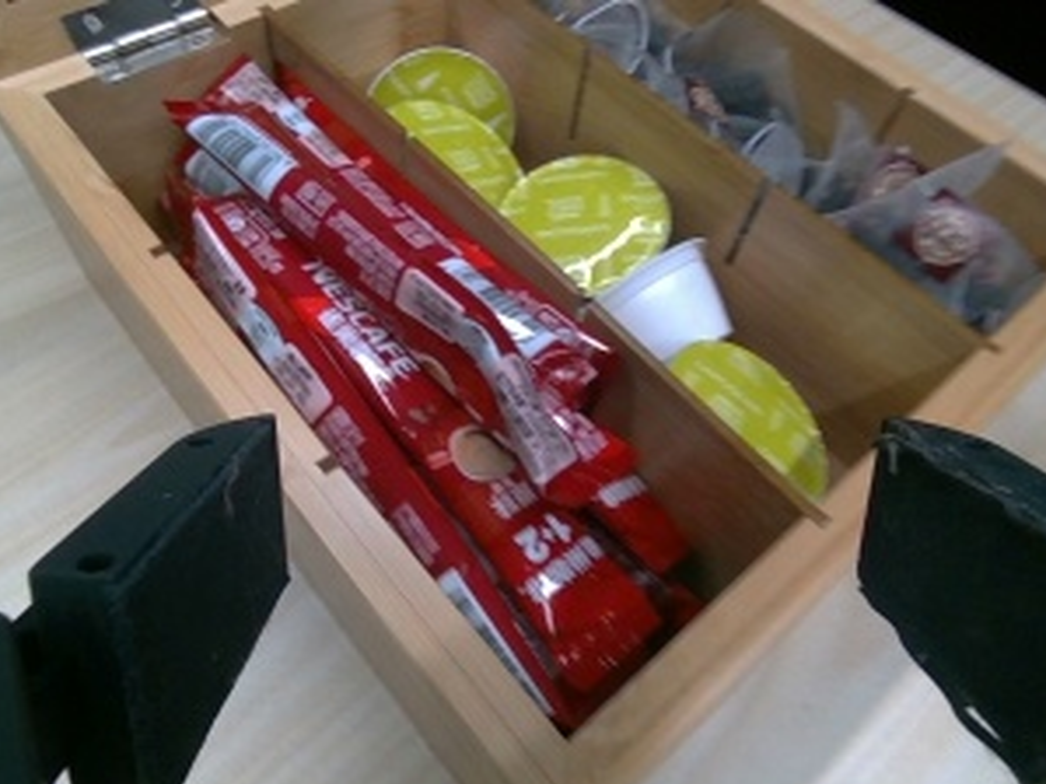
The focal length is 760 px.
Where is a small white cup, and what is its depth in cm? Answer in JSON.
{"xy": [666, 299], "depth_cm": 20.6}
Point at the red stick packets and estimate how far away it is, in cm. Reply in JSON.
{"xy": [418, 376], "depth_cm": 17.2}
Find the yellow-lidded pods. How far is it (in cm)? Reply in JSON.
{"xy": [582, 215], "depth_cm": 23.2}
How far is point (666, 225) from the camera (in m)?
0.227
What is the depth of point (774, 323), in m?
0.227
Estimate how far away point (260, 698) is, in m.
0.196
